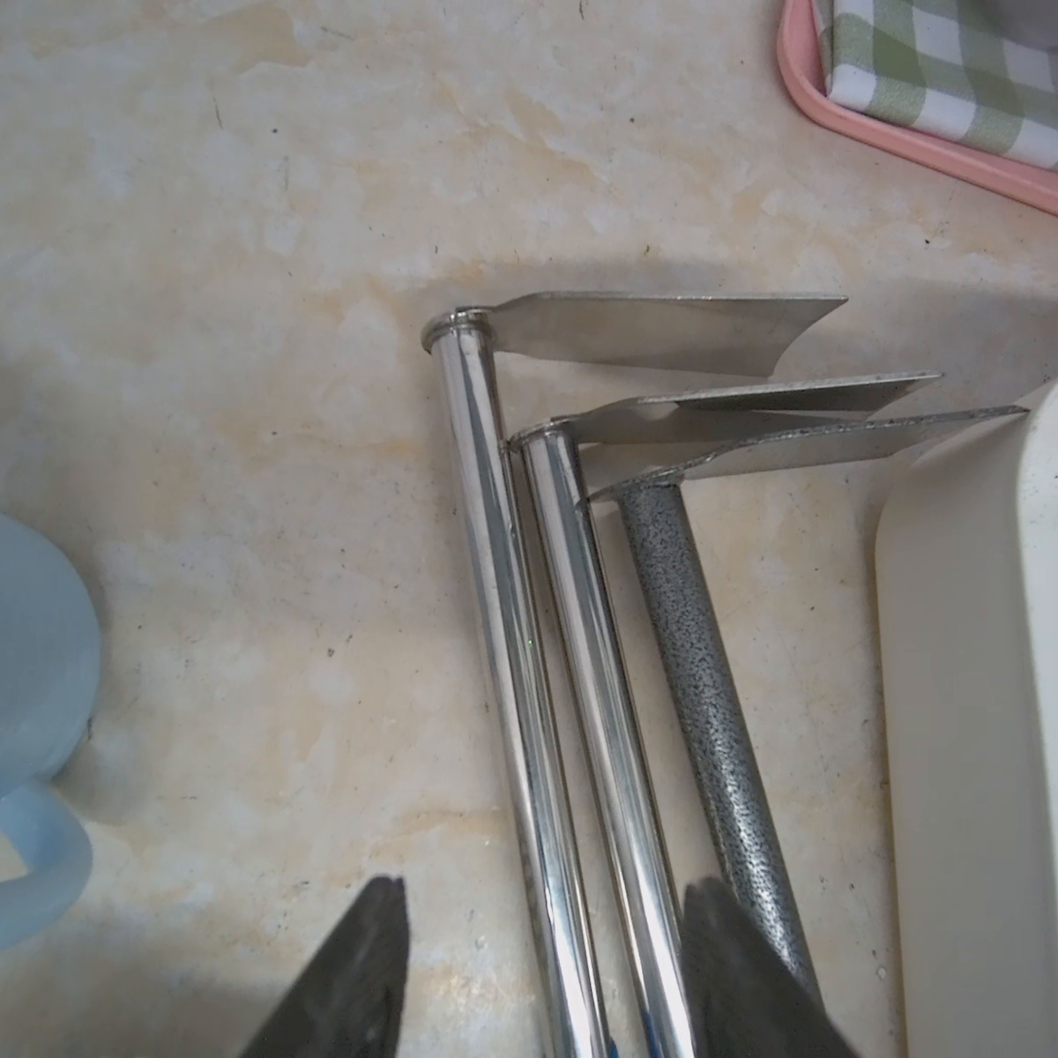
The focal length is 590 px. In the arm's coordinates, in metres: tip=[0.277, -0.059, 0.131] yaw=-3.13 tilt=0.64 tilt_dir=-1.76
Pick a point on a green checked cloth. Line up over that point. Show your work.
Green checked cloth: pixel (922, 63)
Spot straight below the gripper: (473, 752)
Offset right in the image ≈ 0.190 m
Offset up in the image ≈ 0.267 m
Image right, in the arm's axes = (cos(yaw), sin(yaw)) = (cos(-3.13), sin(-3.13)) = (-1.000, -0.012)
Image up, in the arm's axes = (-sin(yaw), cos(yaw)) = (0.012, -1.000)
Move = offset right × image right + offset up × image up = 0.190 × (-1.000, -0.012) + 0.267 × (0.012, -1.000) = (-0.187, -0.269) m
Target = tip + move = (0.277, -0.059) + (-0.187, -0.269) = (0.090, -0.328) m
Length of the move = √((-0.187)² + (-0.269)²) = 0.328 m
Already lined up (within 0.02 m)? 0.328 ≥ 0.02, so no
